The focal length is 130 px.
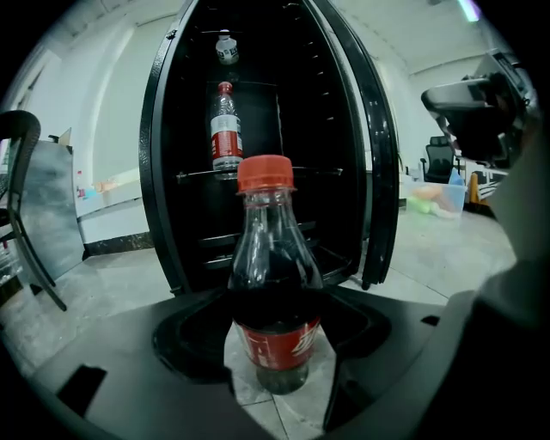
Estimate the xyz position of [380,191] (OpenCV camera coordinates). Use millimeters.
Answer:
(189, -54, 195)

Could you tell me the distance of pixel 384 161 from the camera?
0.175m

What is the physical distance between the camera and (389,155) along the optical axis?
165 millimetres

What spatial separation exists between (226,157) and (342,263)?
329 millimetres

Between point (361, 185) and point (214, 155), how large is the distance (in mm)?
298

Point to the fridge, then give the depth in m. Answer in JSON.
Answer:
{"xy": [168, 171], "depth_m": 0.136}

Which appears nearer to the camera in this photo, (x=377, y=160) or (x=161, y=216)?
(x=161, y=216)

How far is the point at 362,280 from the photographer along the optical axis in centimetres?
27.4

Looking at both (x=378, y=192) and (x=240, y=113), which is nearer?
(x=378, y=192)

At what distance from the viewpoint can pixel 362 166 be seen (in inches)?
8.81

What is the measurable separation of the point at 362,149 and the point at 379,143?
0.146ft

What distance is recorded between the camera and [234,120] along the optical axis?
0.210m

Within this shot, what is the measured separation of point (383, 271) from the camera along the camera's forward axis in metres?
0.210

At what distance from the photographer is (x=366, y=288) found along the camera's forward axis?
247 millimetres

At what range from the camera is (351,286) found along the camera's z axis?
26.5 cm

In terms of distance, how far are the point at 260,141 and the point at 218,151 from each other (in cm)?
27.7

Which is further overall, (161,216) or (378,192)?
(378,192)

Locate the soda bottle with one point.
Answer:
(273, 283)

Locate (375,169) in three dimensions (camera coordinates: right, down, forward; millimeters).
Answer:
(181, -94, 194)
